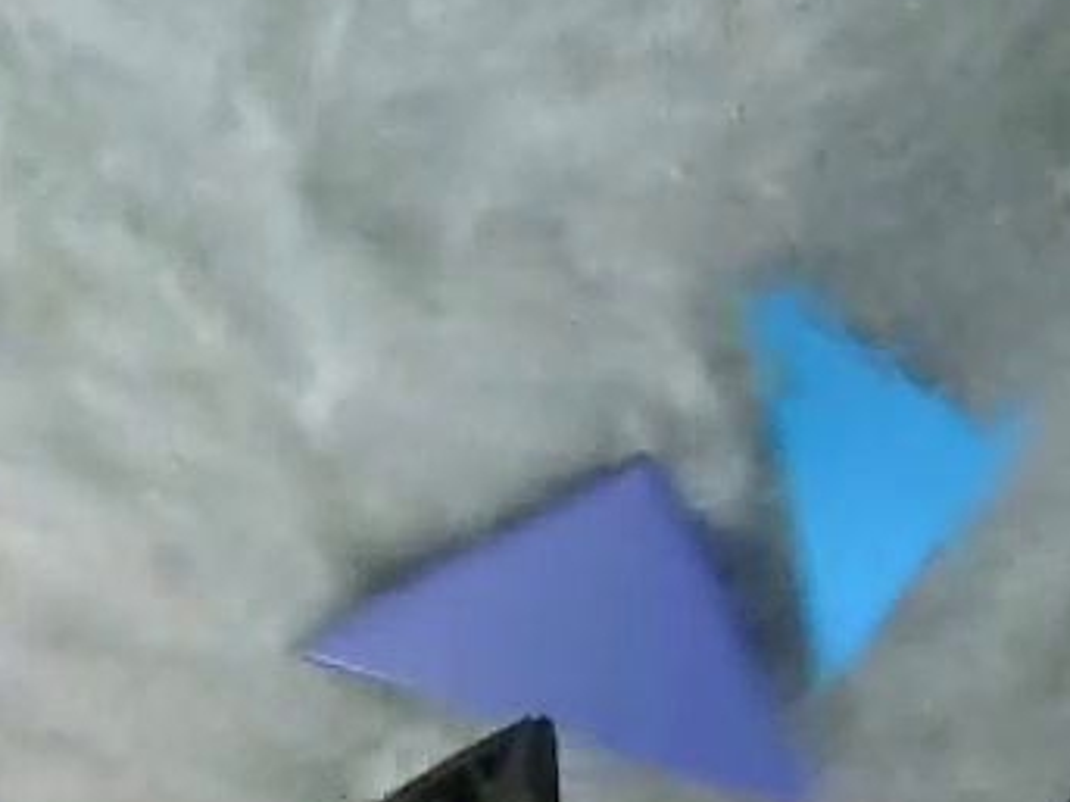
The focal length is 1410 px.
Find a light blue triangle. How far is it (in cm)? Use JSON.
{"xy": [871, 469], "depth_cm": 16.2}
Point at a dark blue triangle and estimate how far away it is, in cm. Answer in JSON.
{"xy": [588, 631], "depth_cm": 16.9}
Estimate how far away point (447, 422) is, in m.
0.169
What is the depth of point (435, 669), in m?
0.172
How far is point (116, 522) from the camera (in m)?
0.172
